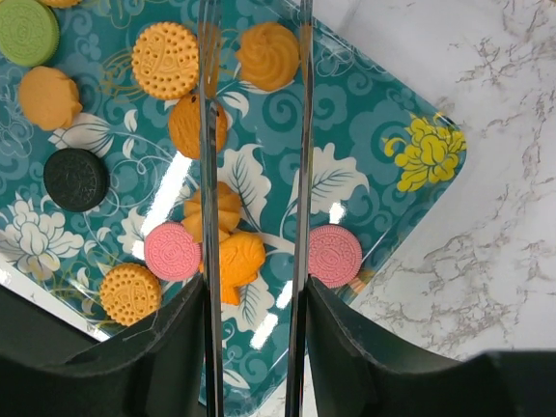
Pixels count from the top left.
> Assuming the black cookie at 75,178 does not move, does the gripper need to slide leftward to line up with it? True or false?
true
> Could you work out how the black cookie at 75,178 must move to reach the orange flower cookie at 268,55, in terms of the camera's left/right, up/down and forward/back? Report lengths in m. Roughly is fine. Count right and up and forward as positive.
0.14, 0.07, -0.03
